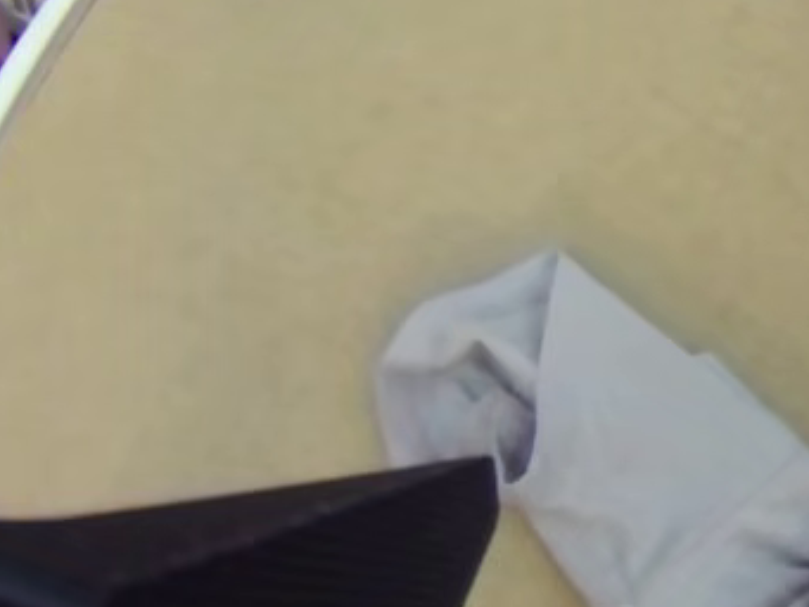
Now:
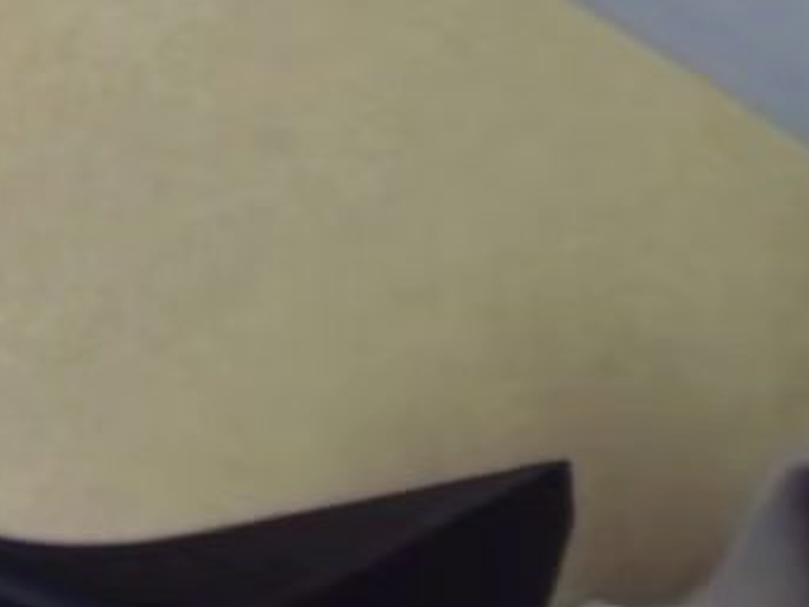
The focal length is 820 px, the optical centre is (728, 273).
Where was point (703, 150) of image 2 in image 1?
out of view
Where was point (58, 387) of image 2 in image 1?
[424, 14]
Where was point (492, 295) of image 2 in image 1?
out of view
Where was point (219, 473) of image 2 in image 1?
[503, 39]
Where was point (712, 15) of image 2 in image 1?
out of view
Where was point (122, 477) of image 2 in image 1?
[459, 44]
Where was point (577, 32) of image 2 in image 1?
out of view
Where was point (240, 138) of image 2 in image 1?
out of view
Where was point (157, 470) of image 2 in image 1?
[475, 40]
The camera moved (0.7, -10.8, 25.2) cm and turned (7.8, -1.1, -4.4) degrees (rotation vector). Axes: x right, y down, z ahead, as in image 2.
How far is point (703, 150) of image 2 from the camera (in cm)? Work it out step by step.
In image 1: out of view, so can't triangulate
Depth ~ 21.2 cm
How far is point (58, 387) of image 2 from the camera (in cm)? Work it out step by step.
In image 1: (424, 14)
Lens distortion: too large to triangulate
Depth ~ 12.5 cm
